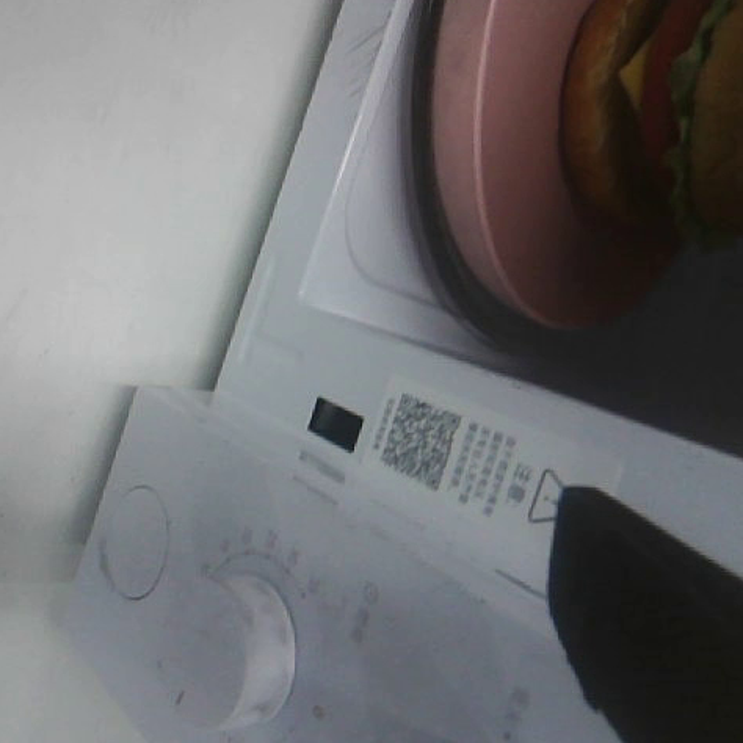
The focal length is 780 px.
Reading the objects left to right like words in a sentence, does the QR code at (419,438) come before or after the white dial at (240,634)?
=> after
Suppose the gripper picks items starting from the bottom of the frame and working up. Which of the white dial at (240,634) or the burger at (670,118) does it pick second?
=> the burger
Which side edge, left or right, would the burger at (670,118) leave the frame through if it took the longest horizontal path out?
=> left
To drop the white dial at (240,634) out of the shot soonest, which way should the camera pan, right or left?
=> right
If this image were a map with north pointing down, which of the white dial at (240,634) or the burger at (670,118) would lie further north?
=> the white dial
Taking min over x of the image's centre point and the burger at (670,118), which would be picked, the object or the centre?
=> the centre
